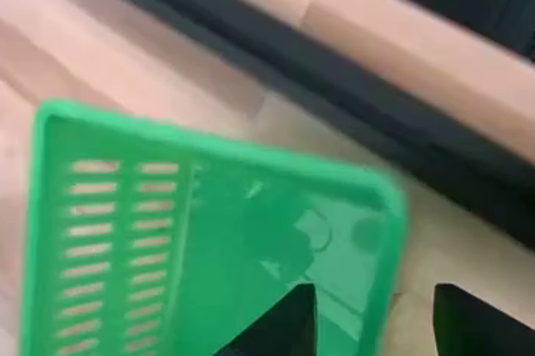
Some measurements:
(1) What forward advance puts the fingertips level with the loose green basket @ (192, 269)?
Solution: Estimated 8.1 cm.
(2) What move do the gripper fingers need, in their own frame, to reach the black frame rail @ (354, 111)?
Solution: Travel 0.5 cm left, 3.4 cm up and 6.1 cm forward.
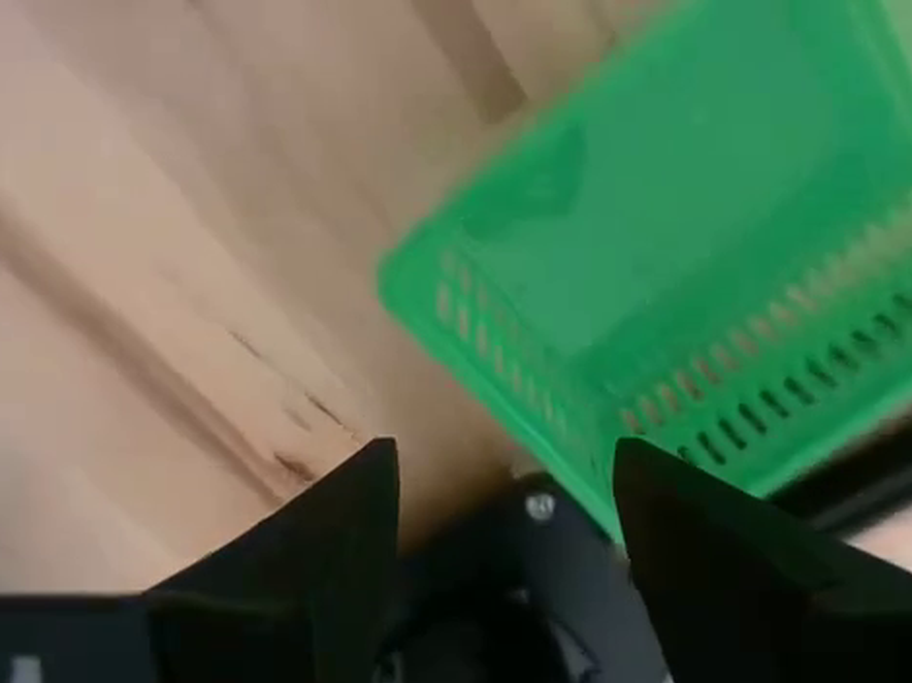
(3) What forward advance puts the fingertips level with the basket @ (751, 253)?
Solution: Estimated 10.8 cm.
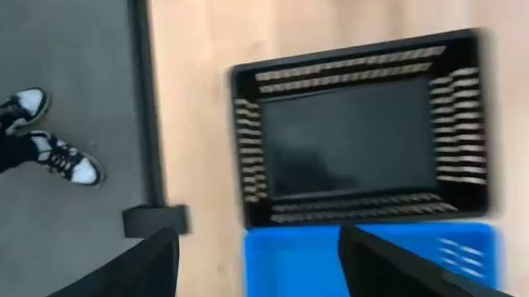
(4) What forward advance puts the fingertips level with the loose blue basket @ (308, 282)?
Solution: Estimated 13.8 cm.
